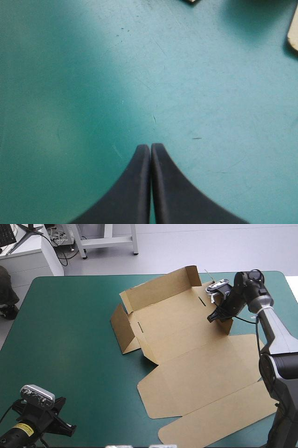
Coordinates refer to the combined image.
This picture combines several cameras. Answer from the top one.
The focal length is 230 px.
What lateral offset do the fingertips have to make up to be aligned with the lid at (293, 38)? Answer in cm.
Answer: 17.7cm to the right.
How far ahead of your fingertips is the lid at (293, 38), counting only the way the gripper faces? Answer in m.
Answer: About 0.188m.
